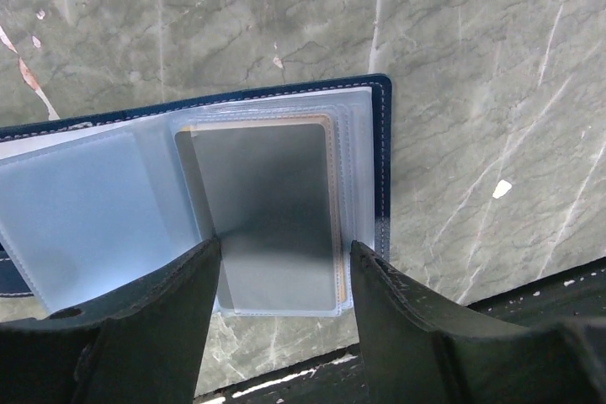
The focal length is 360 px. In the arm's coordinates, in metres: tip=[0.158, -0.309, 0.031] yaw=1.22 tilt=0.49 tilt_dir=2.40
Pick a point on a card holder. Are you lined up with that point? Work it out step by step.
Card holder: pixel (102, 185)
Going straight down, the gripper lands at: (283, 246)
Gap right in the picture ≈ -0.063 m
Gap up in the picture ≈ 0.032 m
Picture right, in the arm's axes = (cos(yaw), sin(yaw)) = (cos(1.22), sin(1.22)) = (0.344, 0.939)
Picture up, in the arm's axes = (-sin(yaw), cos(yaw)) = (-0.939, 0.344)
Move = gap right · picture right + gap up · picture up = -0.063 · (0.344, 0.939) + 0.032 · (-0.939, 0.344) = (-0.052, -0.048) m
New position = tip + move = (0.158, -0.309) + (-0.052, -0.048) = (0.106, -0.357) m
Length of the move = √((-0.052)² + (-0.048)²) = 0.071 m
Lined up (within 0.02 m)? 0.071 ≥ 0.02, so no
